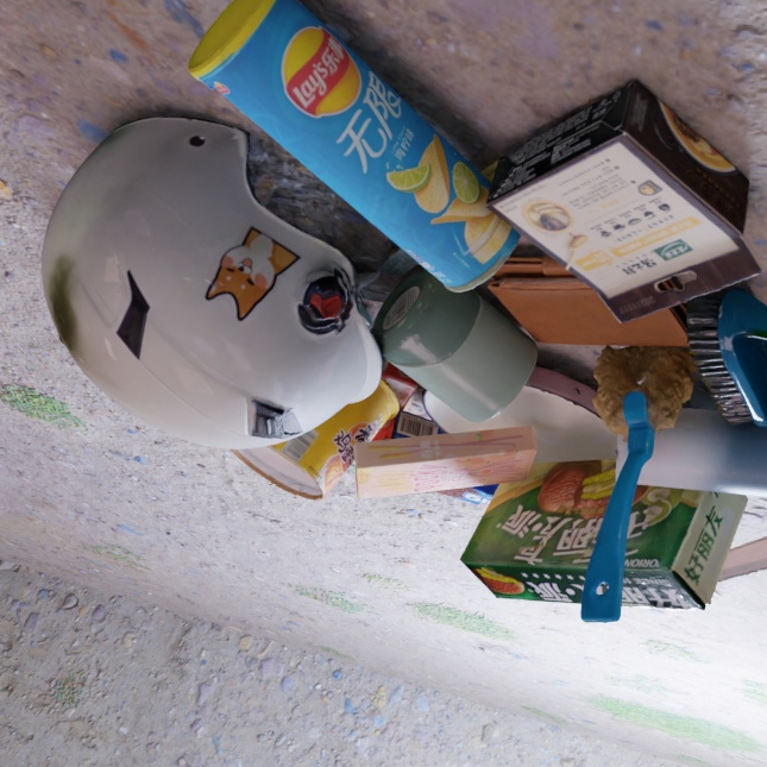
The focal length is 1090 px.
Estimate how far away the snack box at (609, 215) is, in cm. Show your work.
Opposite edges: (549, 124), (732, 286)
Real span across the line of sight ≈ 14.3 cm
Apparent span = √((732 − 549)² + (286 − 124)²) = 244 px
Depth = focal length × real span ÷ apparent span = 1090 × 14.3 ÷ 244 = 63.9 cm
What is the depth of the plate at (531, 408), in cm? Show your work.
Opposite edges: (423, 403), (593, 393)
Real span across the line of sight ≈ 15.2 cm
Apparent span = √((593 − 423)² + (403 − 393)²) = 170 px
Depth = focal length × real span ÷ apparent span = 1090 × 15.2 ÷ 170 = 97.5 cm
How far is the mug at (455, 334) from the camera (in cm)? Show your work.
Opposite edges: (389, 292), (521, 392)
Real span across the line of sight ≈ 12.9 cm
Apparent span = √((521 − 389)² + (392 − 292)²) = 166 px
Depth = focal length × real span ÷ apparent span = 1090 × 12.9 ÷ 166 = 84.7 cm
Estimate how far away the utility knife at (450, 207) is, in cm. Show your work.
Opposite edges: (400, 169), (493, 259)
Real span across the line of sight ≈ 9.0 cm
Apparent span = √((493 − 400)² + (259 − 169)²) = 129 px
Depth = focal length × real span ÷ apparent span = 1090 × 9.0 ÷ 129 = 76.0 cm
